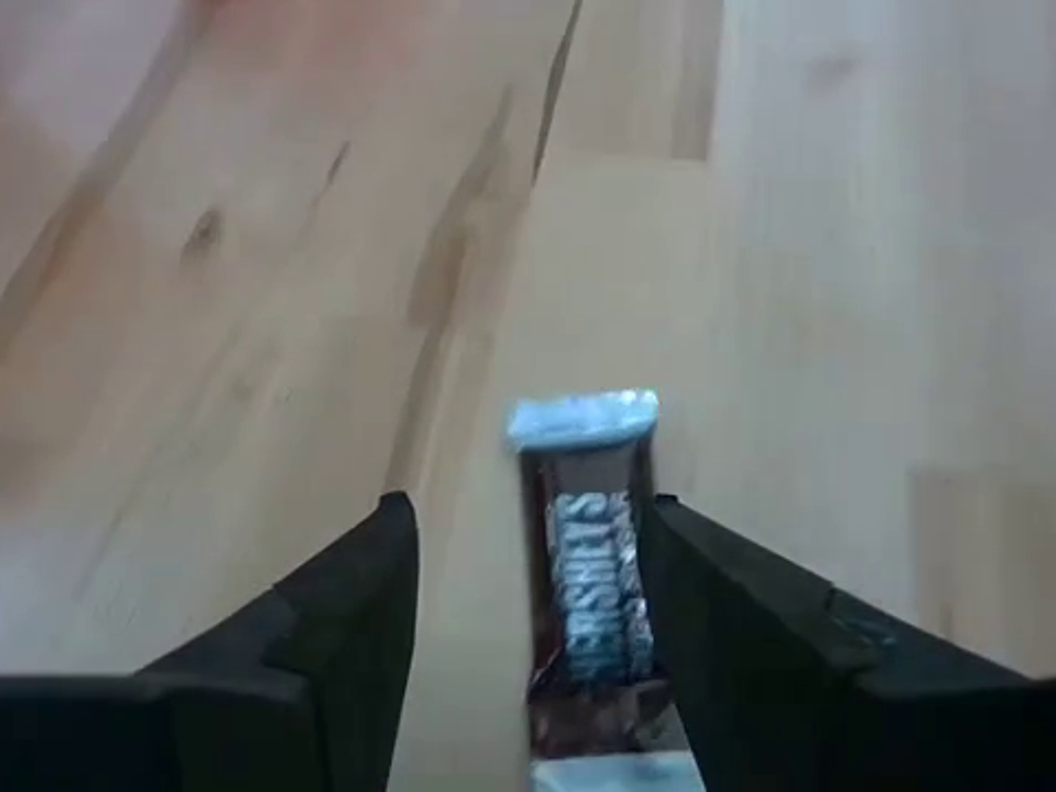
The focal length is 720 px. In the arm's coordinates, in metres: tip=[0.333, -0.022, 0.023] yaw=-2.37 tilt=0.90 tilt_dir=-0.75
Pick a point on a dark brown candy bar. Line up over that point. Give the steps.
Dark brown candy bar: at (588, 577)
Spot straight below the gripper: (529, 593)
Error right in the picture ≈ 0.011 m
Error up in the picture ≈ 0.001 m
Picture right, in the arm's axes = (cos(yaw), sin(yaw)) = (cos(-2.37), sin(-2.37)) = (-0.717, -0.697)
Picture up, in the arm's axes = (-sin(yaw), cos(yaw)) = (0.697, -0.717)
Move = error right × picture right + error up × picture up = 0.011 × (-0.717, -0.697) + 0.001 × (0.697, -0.717) = (-0.007, -0.008) m
Goal = tip + move = (0.333, -0.022) + (-0.007, -0.008) = (0.326, -0.030) m
Length of the move = √((-0.007)² + (-0.008)²) = 0.011 m
Lined up before the move (within 0.02 m)? 0.011 < 0.02, so yes
